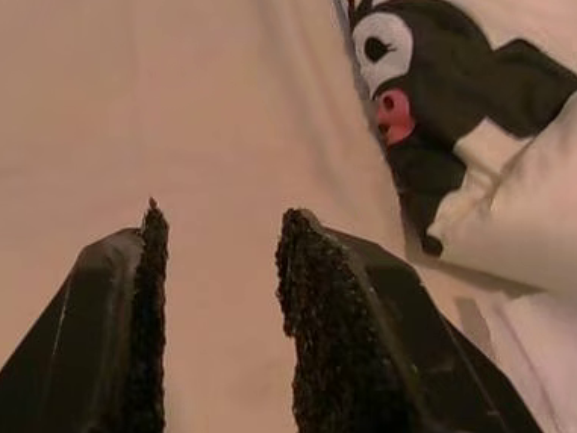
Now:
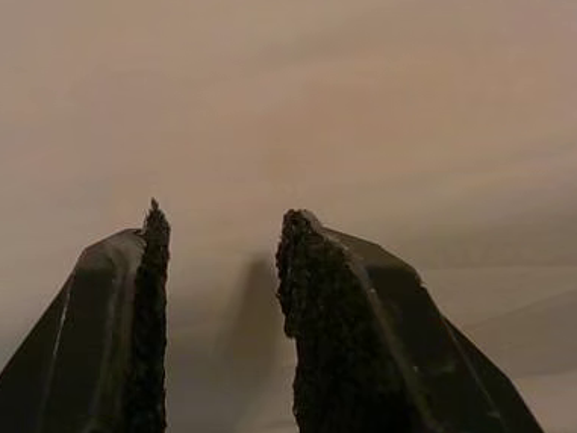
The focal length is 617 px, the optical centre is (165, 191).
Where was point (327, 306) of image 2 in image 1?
on the gripper
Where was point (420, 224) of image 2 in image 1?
out of view
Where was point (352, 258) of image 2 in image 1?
on the gripper
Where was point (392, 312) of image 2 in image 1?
on the gripper
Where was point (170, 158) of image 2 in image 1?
out of view
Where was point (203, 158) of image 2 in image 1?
out of view
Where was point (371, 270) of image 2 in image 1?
on the gripper
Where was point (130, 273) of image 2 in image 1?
on the gripper
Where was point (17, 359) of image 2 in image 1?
on the gripper
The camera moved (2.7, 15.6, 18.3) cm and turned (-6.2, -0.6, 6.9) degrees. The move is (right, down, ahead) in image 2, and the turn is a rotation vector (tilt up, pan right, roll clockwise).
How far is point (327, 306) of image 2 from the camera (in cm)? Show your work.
Same point in image 1: it moves with the camera, so can't triangulate
Depth ≈ 8.2 cm
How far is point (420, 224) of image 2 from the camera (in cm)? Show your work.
Same point in image 1: out of view, so can't triangulate
Depth ≈ 12.6 cm
